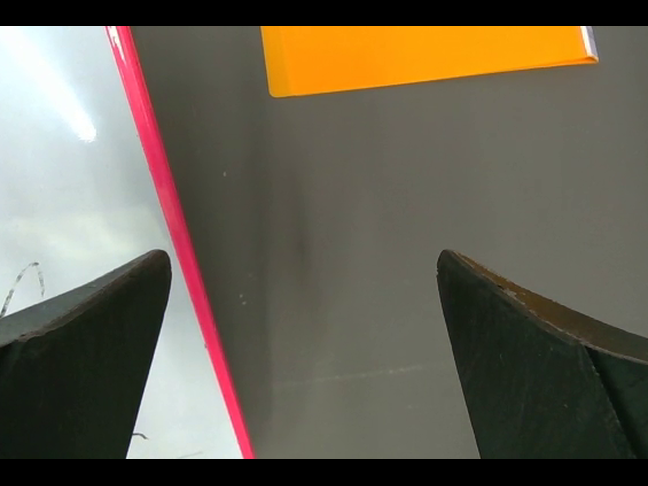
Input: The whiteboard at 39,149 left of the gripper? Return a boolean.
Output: True
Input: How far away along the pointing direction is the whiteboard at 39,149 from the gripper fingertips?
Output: Roughly 2.3 centimetres.
